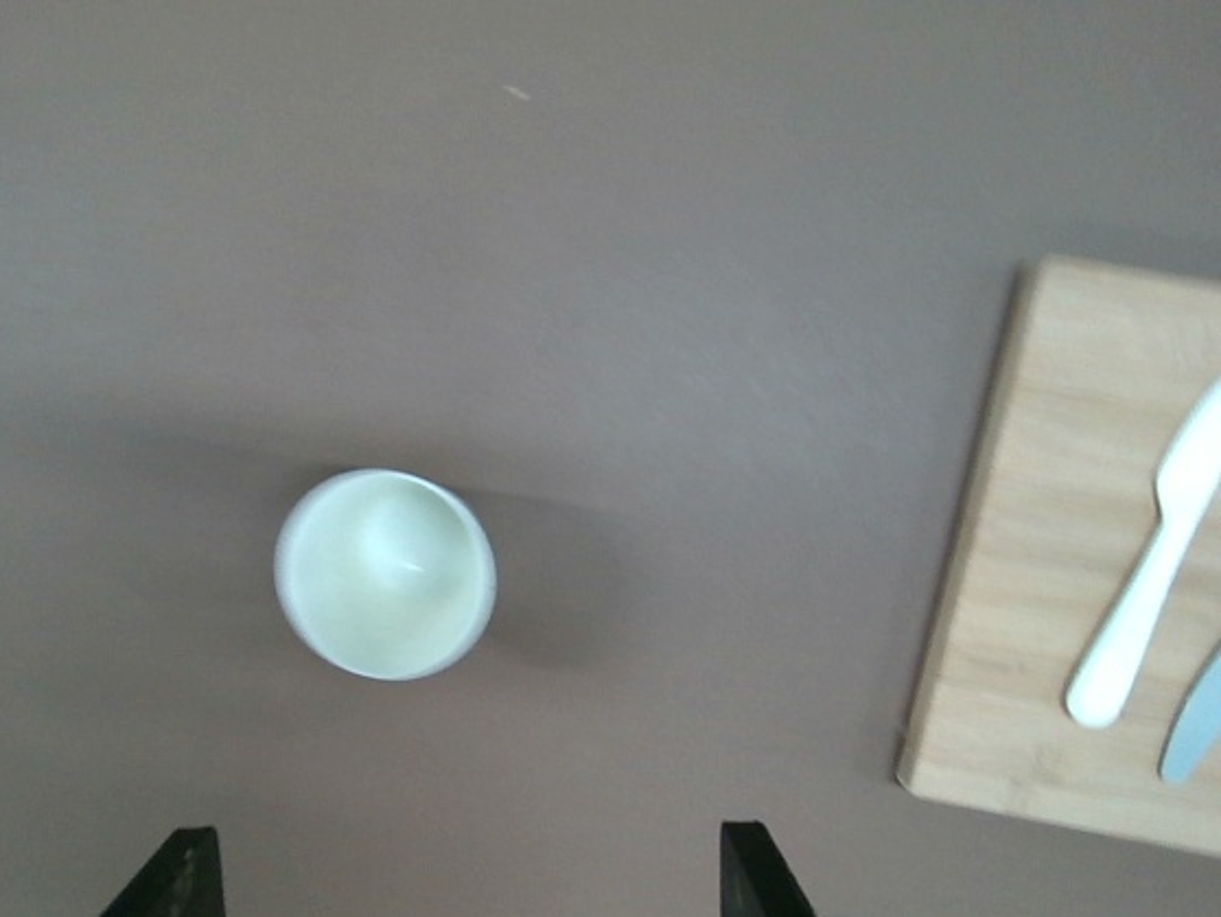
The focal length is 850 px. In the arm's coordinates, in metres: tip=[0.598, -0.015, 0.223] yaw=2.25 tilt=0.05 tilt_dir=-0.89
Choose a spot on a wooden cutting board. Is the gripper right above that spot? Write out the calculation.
Wooden cutting board: at (1068, 550)
Where the gripper would land: (522, 604)
Offset right in the picture ≈ 0.232 m
Offset up in the picture ≈ 0.026 m
Picture right, in the arm's axes = (cos(yaw), sin(yaw)) = (cos(2.25), sin(2.25)) = (-0.628, 0.778)
Picture up, in the arm's axes = (-sin(yaw), cos(yaw)) = (-0.778, -0.628)
Move = offset right × picture right + offset up × picture up = 0.232 × (-0.628, 0.778) + 0.026 × (-0.778, -0.628) = (-0.166, 0.164) m
Target = tip + move = (0.598, -0.015) + (-0.166, 0.164) = (0.432, 0.149) m
Distance to move = √((-0.166)² + 0.164²) = 0.233 m
Lined up (within 0.02 m)? 0.233 ≥ 0.02, so no
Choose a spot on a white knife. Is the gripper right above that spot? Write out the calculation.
White knife: at (1138, 598)
Where the gripper would land: (522, 604)
Offset right in the picture ≈ 0.261 m
Offset up in the picture ≈ 0.005 m
Picture right, in the arm's axes = (cos(yaw), sin(yaw)) = (cos(2.25), sin(2.25)) = (-0.628, 0.778)
Picture up, in the arm's axes = (-sin(yaw), cos(yaw)) = (-0.778, -0.628)
Move = offset right × picture right + offset up × picture up = 0.261 × (-0.628, 0.778) + 0.005 × (-0.778, -0.628) = (-0.168, 0.200) m
Target = tip + move = (0.598, -0.015) + (-0.168, 0.200) = (0.430, 0.185) m
Distance to move = √((-0.168)² + 0.200²) = 0.261 m
Lined up (within 0.02 m)? 0.261 ≥ 0.02, so no
